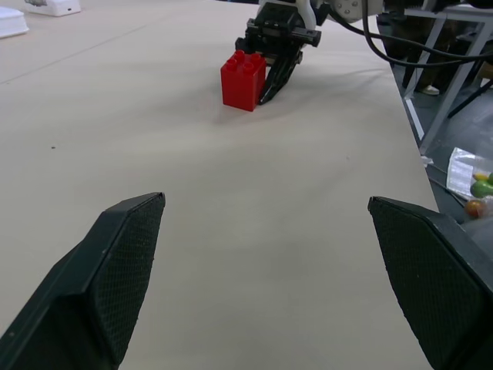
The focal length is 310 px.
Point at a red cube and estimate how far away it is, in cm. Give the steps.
Location: (243, 72)
Endpoints: (236, 107), (247, 54)
Apparent size = √((247 - 236)² + (107 - 54)²) = 54 px
Real size ≈ 5.1 cm
Distance = focal length · real size / apparent size = 310 · 5.1 / 54 = 29.3 cm
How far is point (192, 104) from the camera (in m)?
0.297
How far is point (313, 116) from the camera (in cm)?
29.0
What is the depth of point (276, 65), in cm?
30.9
